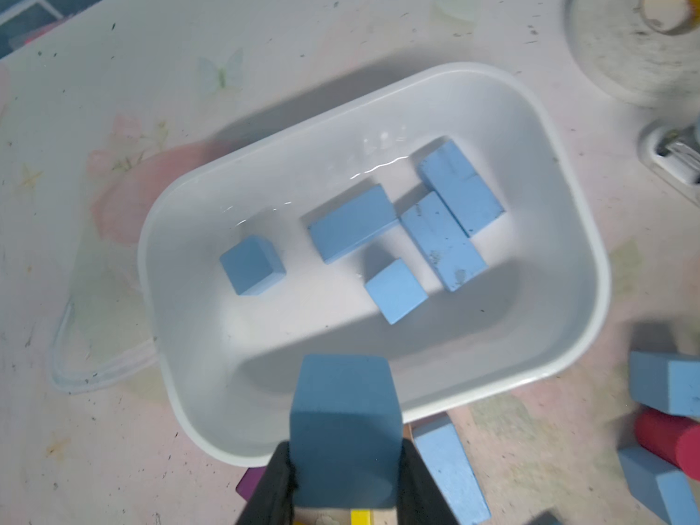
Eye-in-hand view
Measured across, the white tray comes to 0.167m.
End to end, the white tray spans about 0.245m.
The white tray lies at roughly 0.219m from the camera.
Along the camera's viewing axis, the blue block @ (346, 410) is 0.081m out.
